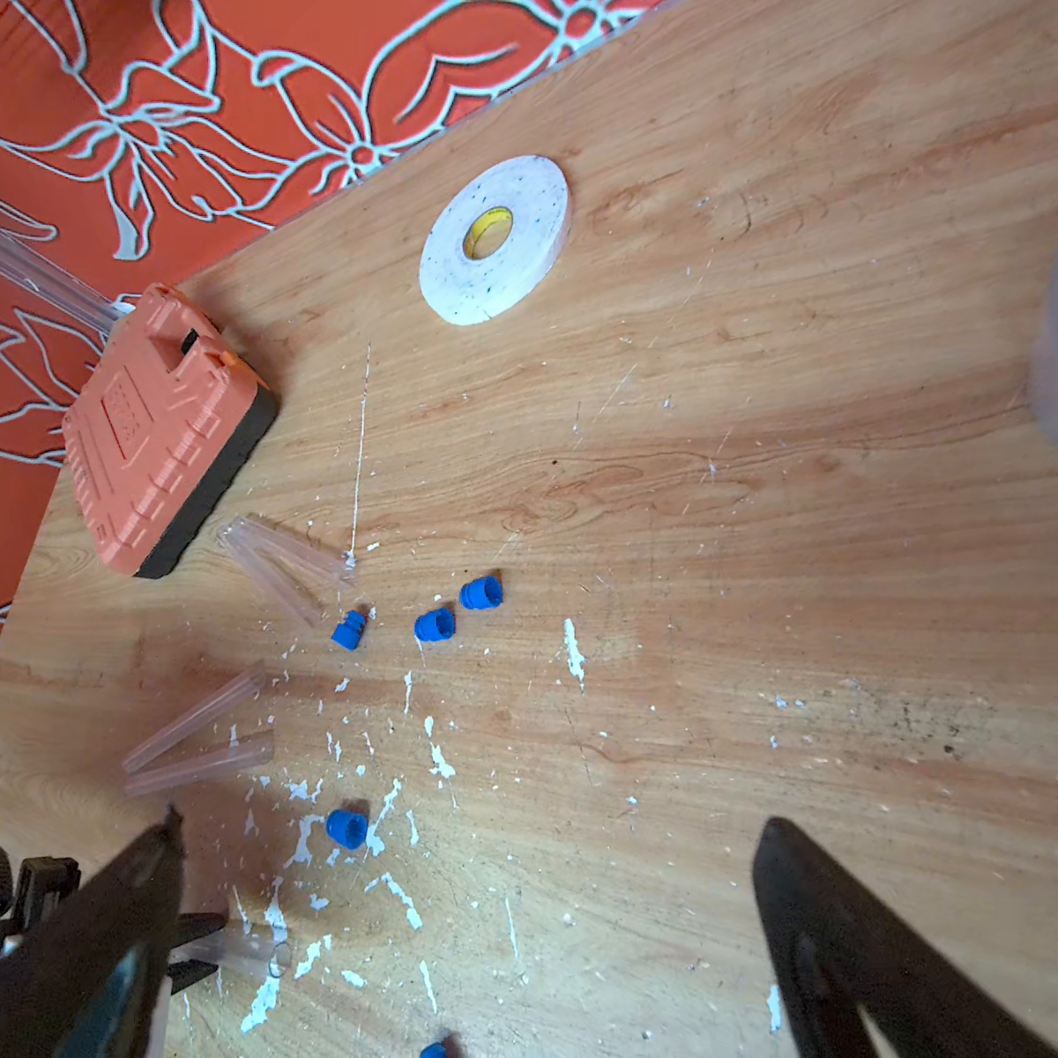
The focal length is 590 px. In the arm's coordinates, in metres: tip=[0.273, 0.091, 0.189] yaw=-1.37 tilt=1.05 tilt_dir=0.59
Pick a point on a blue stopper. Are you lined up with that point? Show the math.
Blue stopper: pixel (480, 597)
Going straight down, the gripper lands at: (726, 847)
Error right in the picture: about -0.102 m
Error up in the picture: about 0.109 m
Picture right, in the arm's axes = (cos(yaw), sin(yaw)) = (cos(-1.37), sin(-1.37)) = (0.199, -0.980)
Picture up, in the arm's axes = (-sin(yaw), cos(yaw)) = (0.980, 0.199)
Move = error right * picture right + error up * picture up = -0.102 * (0.199, -0.980) + 0.109 * (0.980, 0.199) = (0.087, 0.122) m
Goal = tip + move = (0.273, 0.091) + (0.087, 0.122) = (0.360, 0.213) m
Length of the move = sqrt(0.087^2 + 0.122^2) = 0.150 m
Lined up (within 0.02 m)? 0.150 >= 0.02, so no
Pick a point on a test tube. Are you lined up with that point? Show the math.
Test tube: pixel (251, 681)
Going straight down, the gripper lands at: (726, 847)
Error right in the picture: about -0.290 m
Error up in the picture: about 0.089 m
Picture right, in the arm's axes = (cos(yaw), sin(yaw)) = (cos(-1.37), sin(-1.37)) = (0.199, -0.980)
Picture up, in the arm's axes = (-sin(yaw), cos(yaw)) = (0.980, 0.199)
Move = error right * picture right + error up * picture up = -0.290 * (0.199, -0.980) + 0.089 * (0.980, 0.199) = (0.030, 0.302) m
Goal = tip + move = (0.273, 0.091) + (0.030, 0.302) = (0.303, 0.393) m
Length of the move = sqrt(0.030^2 + 0.302^2) = 0.303 m
Lined up (within 0.02 m)? 0.303 >= 0.02, so no
